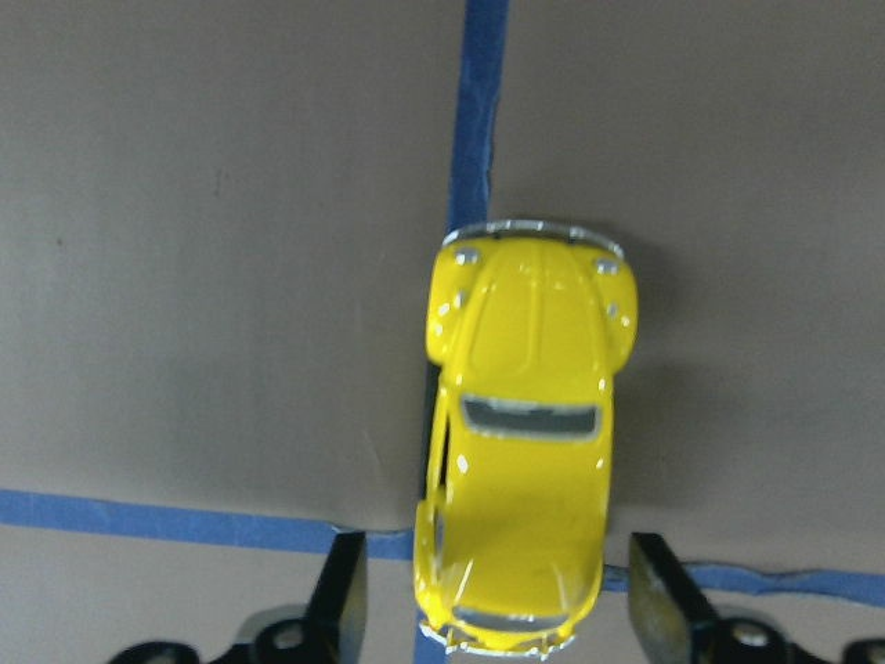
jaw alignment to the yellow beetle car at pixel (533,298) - 0.7 cm to the right, 6.7 cm up
